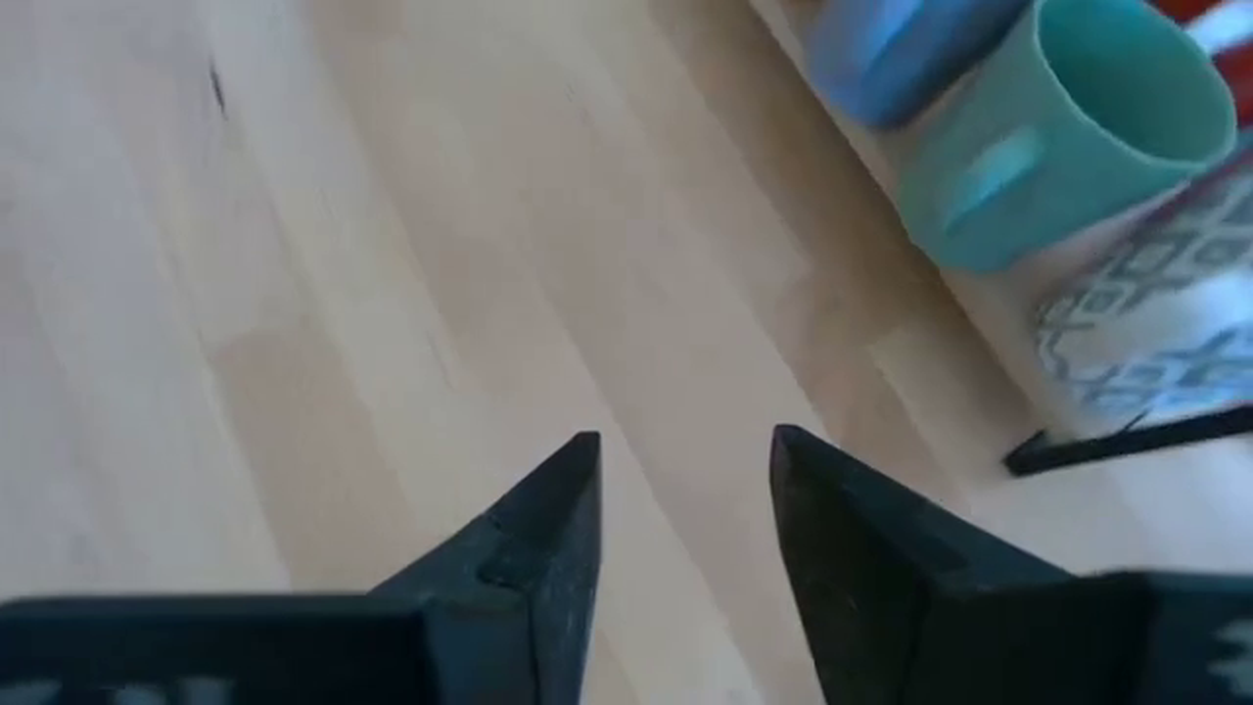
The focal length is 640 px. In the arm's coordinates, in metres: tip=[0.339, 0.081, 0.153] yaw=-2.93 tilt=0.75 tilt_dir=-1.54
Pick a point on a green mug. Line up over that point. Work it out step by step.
Green mug: at (1103, 89)
Going straight down, the gripper lands at: (581, 547)
Error right in the picture ≈ 0.213 m
Error up in the picture ≈ 0.186 m
Picture right, in the arm's axes = (cos(yaw), sin(yaw)) = (cos(-2.93), sin(-2.93)) = (-0.978, -0.210)
Picture up, in the arm's axes = (-sin(yaw), cos(yaw)) = (0.210, -0.978)
Move = error right × picture right + error up × picture up = 0.213 × (-0.978, -0.210) + 0.186 × (0.210, -0.978) = (-0.169, -0.227) m
New position = tip + move = (0.339, 0.081) + (-0.169, -0.227) = (0.170, -0.146) m
Length of the move = √((-0.169)² + (-0.227)²) = 0.283 m
Lined up to begin with (within 0.02 m)? 0.283 ≥ 0.02, so no
